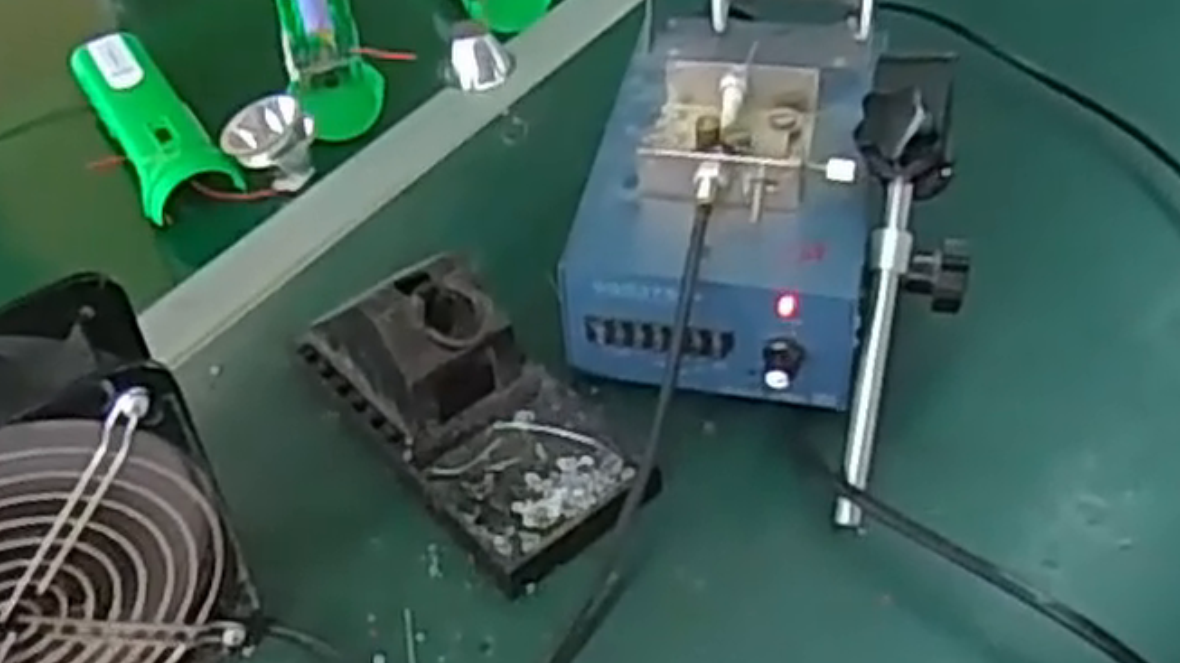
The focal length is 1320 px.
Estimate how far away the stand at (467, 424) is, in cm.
52.3
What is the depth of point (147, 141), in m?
0.686
